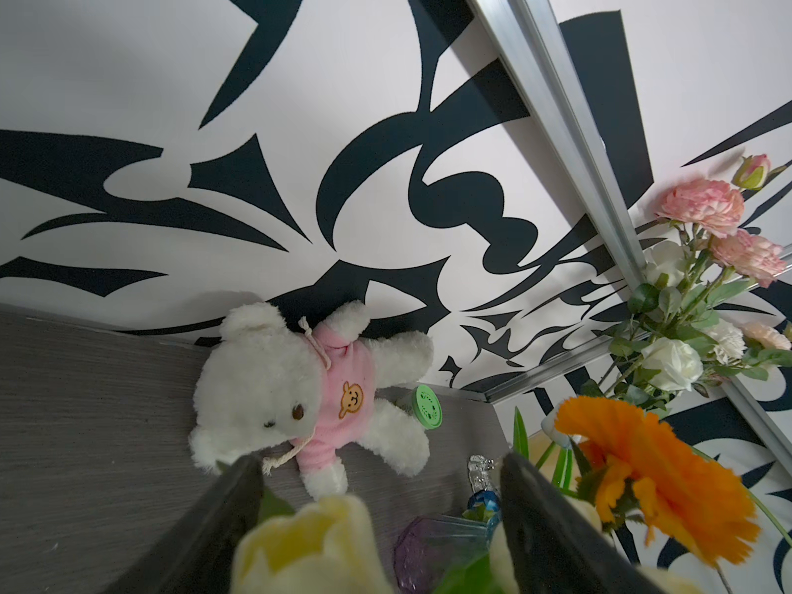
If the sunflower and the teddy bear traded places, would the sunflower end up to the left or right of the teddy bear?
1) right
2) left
2) left

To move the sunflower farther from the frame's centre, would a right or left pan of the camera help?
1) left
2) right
1) left

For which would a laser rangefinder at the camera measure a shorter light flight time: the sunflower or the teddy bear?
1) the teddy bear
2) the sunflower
2) the sunflower

